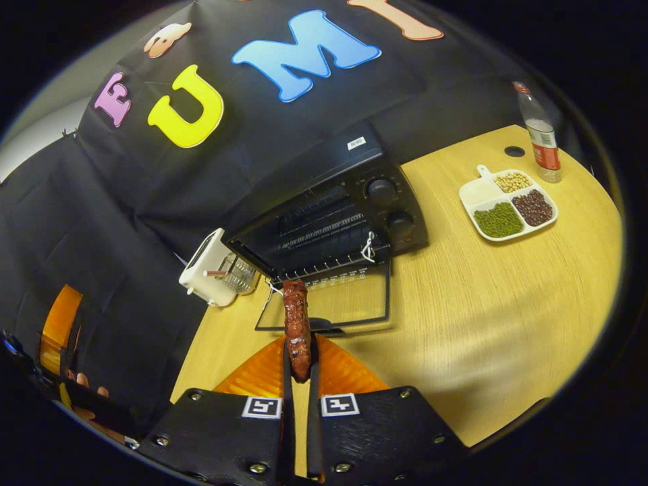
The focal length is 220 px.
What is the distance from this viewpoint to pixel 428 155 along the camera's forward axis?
1.565ft

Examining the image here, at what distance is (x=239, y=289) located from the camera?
1.694 ft

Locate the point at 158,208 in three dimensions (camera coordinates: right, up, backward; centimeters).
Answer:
(-70.6, 17.9, -72.5)

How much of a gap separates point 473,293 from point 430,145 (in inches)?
17.27

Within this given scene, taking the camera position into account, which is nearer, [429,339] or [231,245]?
[429,339]

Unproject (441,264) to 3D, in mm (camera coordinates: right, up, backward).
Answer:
(170, -33, -279)

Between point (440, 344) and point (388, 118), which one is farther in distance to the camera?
point (388, 118)

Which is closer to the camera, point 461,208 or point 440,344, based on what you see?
point 440,344

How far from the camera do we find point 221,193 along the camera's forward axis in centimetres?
66.7

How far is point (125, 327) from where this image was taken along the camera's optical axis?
26.97 inches

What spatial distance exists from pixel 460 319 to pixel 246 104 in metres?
0.69

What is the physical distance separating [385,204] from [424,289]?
0.459 ft

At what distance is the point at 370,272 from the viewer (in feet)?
1.10

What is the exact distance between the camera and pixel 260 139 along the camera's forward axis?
1.731ft

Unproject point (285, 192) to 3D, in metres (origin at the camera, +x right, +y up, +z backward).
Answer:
(-0.055, 0.085, -0.304)

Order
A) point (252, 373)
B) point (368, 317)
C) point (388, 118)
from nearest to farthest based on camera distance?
point (252, 373)
point (368, 317)
point (388, 118)

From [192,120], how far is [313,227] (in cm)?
55.9

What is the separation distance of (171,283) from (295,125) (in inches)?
43.55

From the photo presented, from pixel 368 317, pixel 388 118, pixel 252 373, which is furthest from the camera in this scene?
pixel 388 118

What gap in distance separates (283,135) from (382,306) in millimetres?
523

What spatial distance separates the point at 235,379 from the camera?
0.08 metres

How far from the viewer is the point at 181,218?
76.0 cm

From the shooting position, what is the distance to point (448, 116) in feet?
1.29
